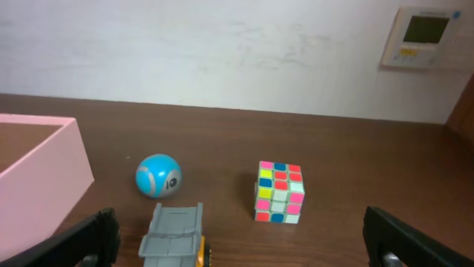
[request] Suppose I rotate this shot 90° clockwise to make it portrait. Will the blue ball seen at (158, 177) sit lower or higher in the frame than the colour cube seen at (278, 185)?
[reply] Higher
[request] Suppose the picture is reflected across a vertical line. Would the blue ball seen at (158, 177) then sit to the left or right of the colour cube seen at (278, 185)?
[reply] Right
